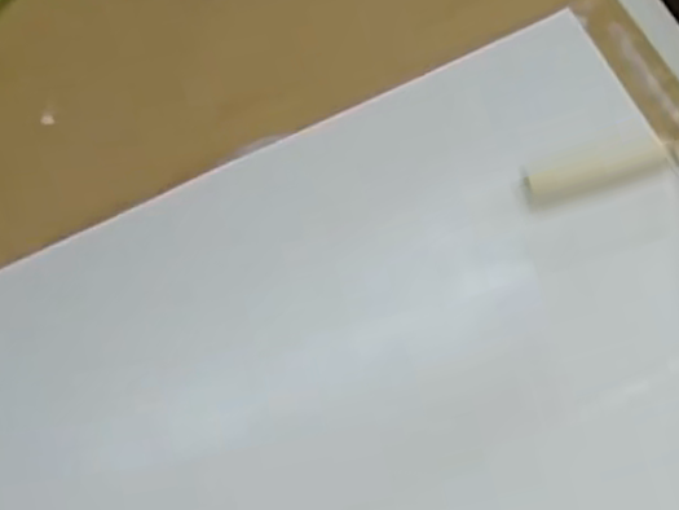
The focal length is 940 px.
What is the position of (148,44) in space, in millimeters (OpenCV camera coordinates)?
(-131, -145, 657)

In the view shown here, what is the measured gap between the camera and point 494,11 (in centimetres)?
66.3

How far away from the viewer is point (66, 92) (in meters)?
0.649

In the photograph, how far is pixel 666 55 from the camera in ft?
2.033

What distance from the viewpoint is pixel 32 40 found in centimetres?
65.9

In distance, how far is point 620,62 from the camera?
62.7 centimetres

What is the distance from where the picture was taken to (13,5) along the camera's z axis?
2.195 ft

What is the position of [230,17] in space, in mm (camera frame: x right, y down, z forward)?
(-75, -167, 663)

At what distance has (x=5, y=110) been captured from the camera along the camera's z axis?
2.112 feet

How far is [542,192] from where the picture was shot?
23.18 inches

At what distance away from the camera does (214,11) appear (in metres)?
0.663
